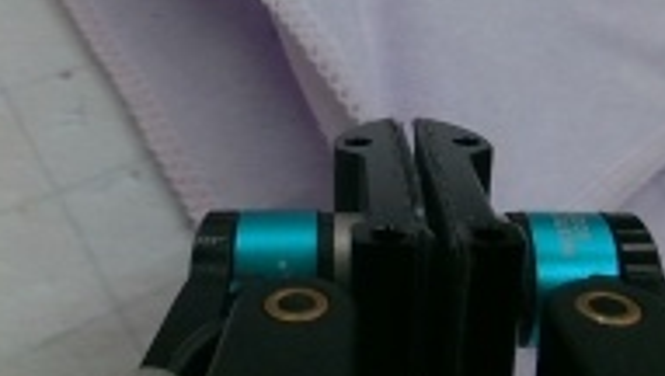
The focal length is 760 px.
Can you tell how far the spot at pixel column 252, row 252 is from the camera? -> 0.083 meters
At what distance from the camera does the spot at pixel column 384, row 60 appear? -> 0.157 meters
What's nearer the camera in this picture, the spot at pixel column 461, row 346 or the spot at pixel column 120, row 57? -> The spot at pixel column 461, row 346
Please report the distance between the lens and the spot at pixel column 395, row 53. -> 0.160 meters
